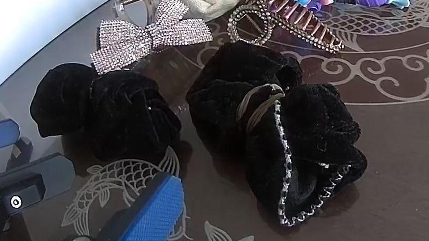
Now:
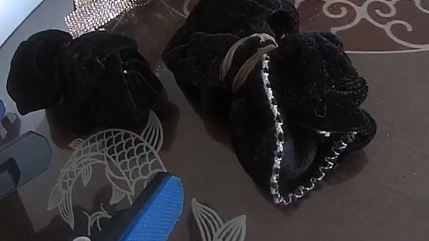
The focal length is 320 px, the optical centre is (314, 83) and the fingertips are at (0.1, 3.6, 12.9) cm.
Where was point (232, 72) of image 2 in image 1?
[247, 114]
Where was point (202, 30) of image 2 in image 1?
[221, 78]
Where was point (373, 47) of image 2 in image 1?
[364, 99]
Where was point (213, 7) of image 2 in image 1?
[230, 59]
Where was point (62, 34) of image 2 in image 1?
[86, 68]
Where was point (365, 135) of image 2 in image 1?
[357, 169]
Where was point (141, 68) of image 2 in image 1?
[163, 107]
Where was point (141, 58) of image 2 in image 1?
[161, 99]
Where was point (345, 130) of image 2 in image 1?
[341, 163]
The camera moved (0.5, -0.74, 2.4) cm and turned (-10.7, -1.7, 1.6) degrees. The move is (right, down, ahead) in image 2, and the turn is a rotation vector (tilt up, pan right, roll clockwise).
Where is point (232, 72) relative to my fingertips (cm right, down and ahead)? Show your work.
In image 1: (247, 114)
Lens distortion: small
Without the rotation = (247, 114) rotated by (10.7, 1.7, -1.6) degrees = (257, 56)
Parallax in x = 257 - 232 = 25 px
Pixels from centre = 257 - 314 = -57 px
Depth = (focal length · move right - pixels from centre · move ahead) / parallax = (320 · 0.5 - (-57) · 2.4) / 25 = (160 - (-136.8)) / 25 = 296.8 / 25 = 11.9 cm
Right of the camera = (x - centre x) · depth / focal length = (232 - 314) · 11.9 / 320 = -3.0 cm
Down from the camera = (y - centre y) · depth / focal length = (72 - 83) · 11.9 / 320 = -0.4 cm
Offset = (right, down, depth) - fingertips = (-3.0, -0.4, 11.9) - (0.1, 3.6, 12.9) = (-3.1, -4.0, -1.0) cm
Would the fingertips close on that exact spot? no
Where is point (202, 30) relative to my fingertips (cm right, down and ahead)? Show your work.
In image 1: (221, 78)
Lens distortion: small
Without the rotation = (221, 78) rotated by (10.7, 1.7, -1.6) degrees = (229, 20)
Parallax in x = 229 - 202 = 27 px
Pixels from centre = 229 - 314 = -85 px
Depth = (focal length · move right - pixels from centre · move ahead) / parallax = (320 · 0.5 - (-85) · 2.4) / 27 = (160 - (-204)) / 27 = 364 / 27 = 13.5 cm
Right of the camera ≈ -5.0 cm
Down from the camera ≈ -2.3 cm
Offset = (right, down, depth) - fingertips = (-5.0, -2.3, 13.5) - (0.1, 3.6, 12.9) = (-5.1, -5.9, 0.6) cm
Would the fingertips close on that exact spot? no
